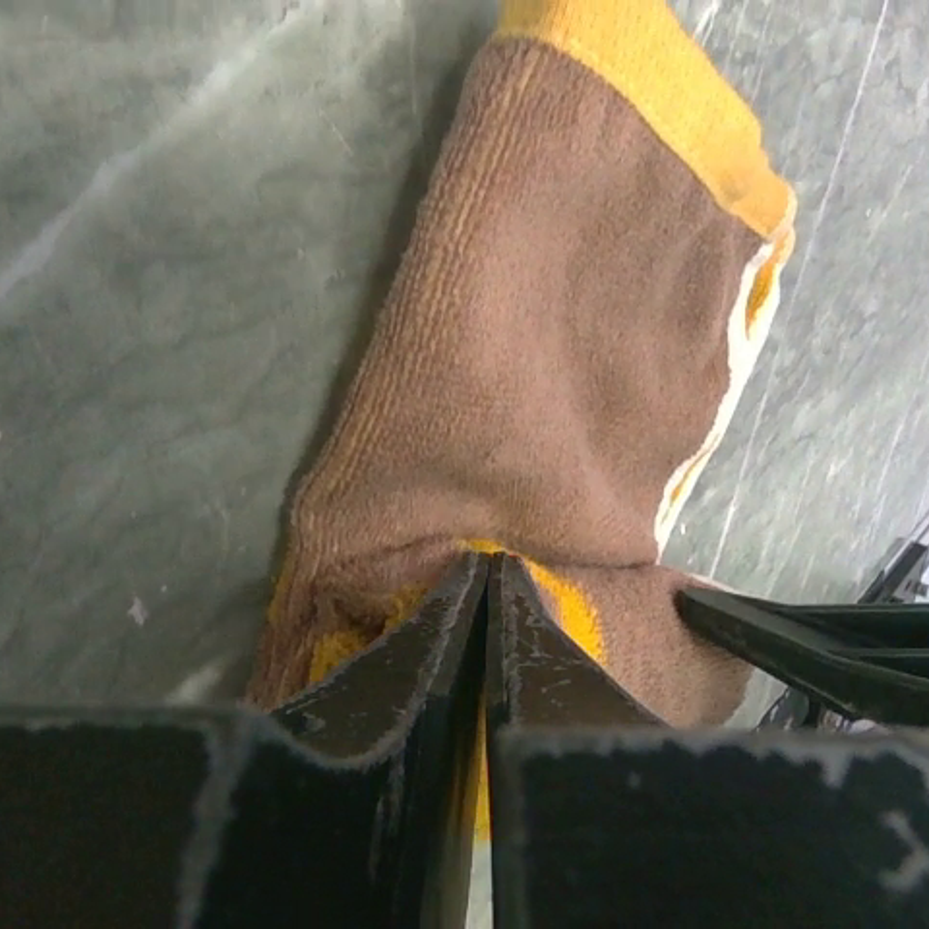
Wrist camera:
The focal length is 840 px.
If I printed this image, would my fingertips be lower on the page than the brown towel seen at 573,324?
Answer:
Yes
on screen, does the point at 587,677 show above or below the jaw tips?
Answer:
Below
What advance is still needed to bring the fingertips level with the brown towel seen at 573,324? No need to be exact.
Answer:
4 centimetres
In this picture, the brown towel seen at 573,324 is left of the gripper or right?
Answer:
Right
